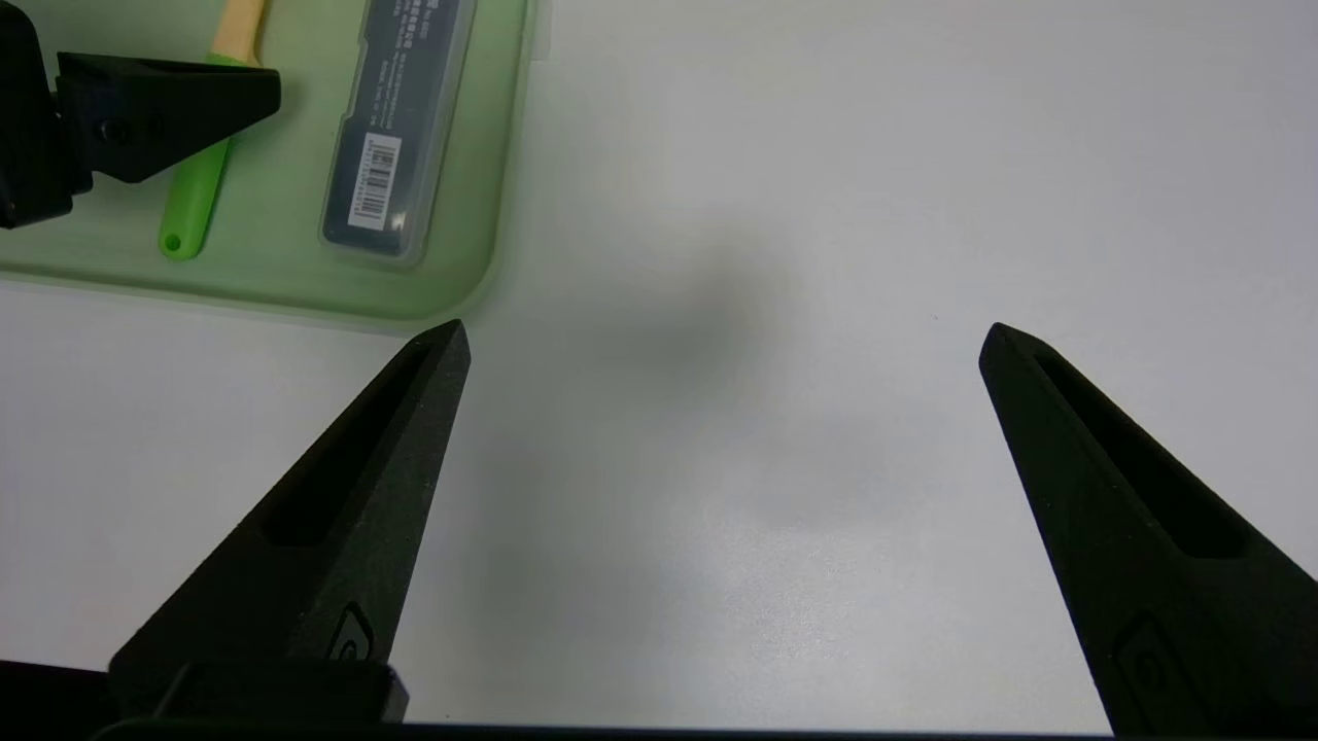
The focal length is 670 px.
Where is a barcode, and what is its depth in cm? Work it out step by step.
Pixel: (377, 168)
Edge pixels: (365, 227), (383, 135)
Apparent size = √((383 − 365)² + (227 − 135)²) = 94 px
Real size ≈ 3.4 cm
Depth = focal length × real size ÷ apparent size = 670 × 3.4 ÷ 94 = 24.2 cm
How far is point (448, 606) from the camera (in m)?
0.251
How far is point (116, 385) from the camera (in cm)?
25.4
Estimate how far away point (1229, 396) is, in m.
0.253
